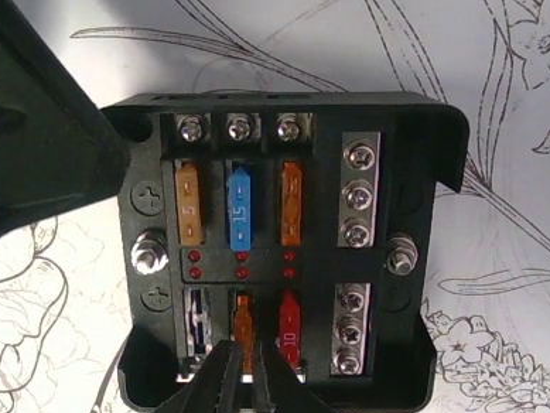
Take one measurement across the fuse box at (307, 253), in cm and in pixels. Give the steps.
Real span ≈ 8.3 cm
Endpoints: (125, 253), (426, 253)
Span in the image = 426 - 125 = 301 px
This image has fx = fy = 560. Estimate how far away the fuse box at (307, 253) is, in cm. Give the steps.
Distance = focal length * real span / span in the image = 560 * 8.3 / 301 = 15.4 cm
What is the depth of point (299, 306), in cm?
15.1
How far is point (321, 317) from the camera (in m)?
0.153
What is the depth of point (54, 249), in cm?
17.6
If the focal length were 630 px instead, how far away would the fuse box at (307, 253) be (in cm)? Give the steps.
Distance = focal length * real span / span in the image = 630 * 8.3 / 301 = 17.4 cm
